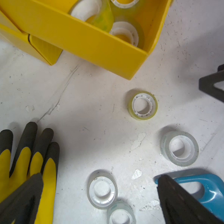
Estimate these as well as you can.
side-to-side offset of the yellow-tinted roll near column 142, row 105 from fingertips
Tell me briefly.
It's 6.8 cm to the right.
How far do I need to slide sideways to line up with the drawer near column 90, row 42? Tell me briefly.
Maybe 0.9 cm to the left.
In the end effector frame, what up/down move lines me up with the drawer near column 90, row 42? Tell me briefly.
Shift 8.8 cm up to line up.
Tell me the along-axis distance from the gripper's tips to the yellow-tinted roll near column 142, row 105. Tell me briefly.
About 12.6 cm along the axis.
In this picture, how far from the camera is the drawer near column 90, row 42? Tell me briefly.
Approximately 10.4 cm.
